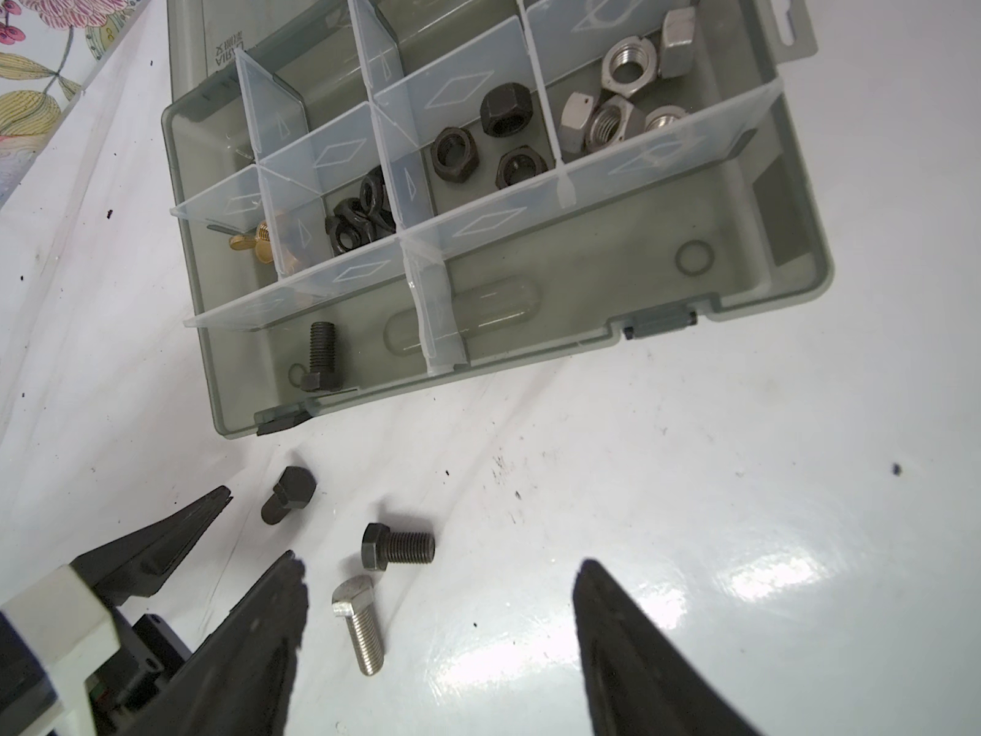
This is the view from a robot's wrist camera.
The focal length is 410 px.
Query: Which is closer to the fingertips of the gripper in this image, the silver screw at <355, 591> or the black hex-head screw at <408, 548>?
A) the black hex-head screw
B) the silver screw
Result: A
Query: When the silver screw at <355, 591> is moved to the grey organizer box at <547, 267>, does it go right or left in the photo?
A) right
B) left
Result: A
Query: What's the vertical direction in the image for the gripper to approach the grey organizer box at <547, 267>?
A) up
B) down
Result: A
